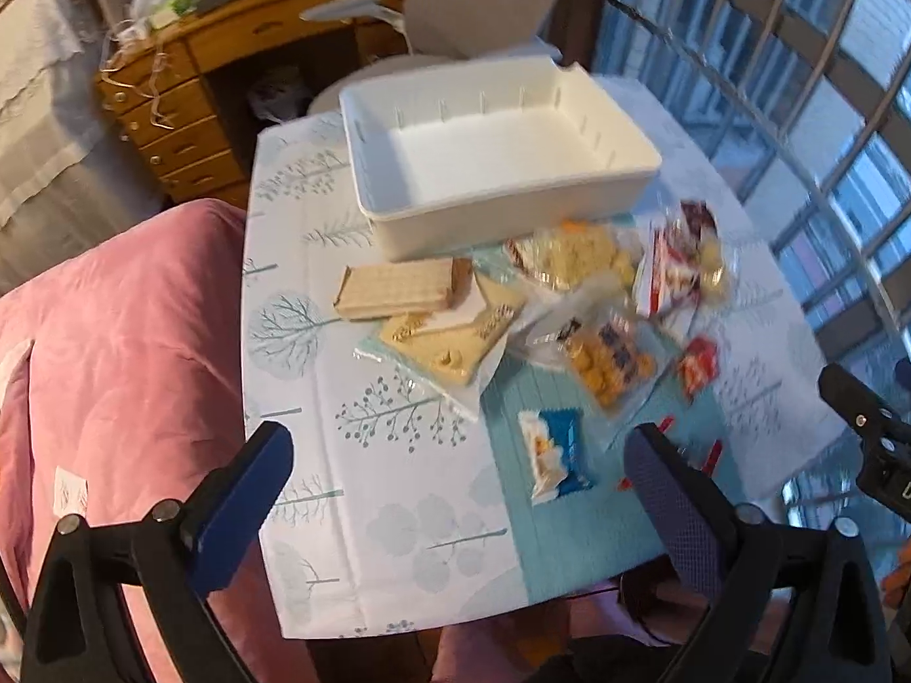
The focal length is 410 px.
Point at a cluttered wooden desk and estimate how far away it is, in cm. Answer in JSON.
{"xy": [206, 86], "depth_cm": 92.7}
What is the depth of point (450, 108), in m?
0.51
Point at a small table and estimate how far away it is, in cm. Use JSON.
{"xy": [311, 393], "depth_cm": 36.4}
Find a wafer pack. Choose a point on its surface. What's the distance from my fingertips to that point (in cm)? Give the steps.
Where the fingertips would meet: pixel (453, 418), depth ≈ 13.1 cm
Wafer pack: pixel (401, 288), depth ≈ 37.6 cm
Ahead = object depth − fingertip depth = 37.6 − 13.1 = 24.5 cm
Right of the fingertips ≈ -5.0 cm
Down from the fingertips ≈ -5.8 cm
Distance = √(ahead² + right² + down²) = √(24.5² + (-5.0)² + (-5.8)²) = 25.7 cm
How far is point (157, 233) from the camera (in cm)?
61.5
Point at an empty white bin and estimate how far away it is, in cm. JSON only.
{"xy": [494, 157], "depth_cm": 49.4}
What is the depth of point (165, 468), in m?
0.44
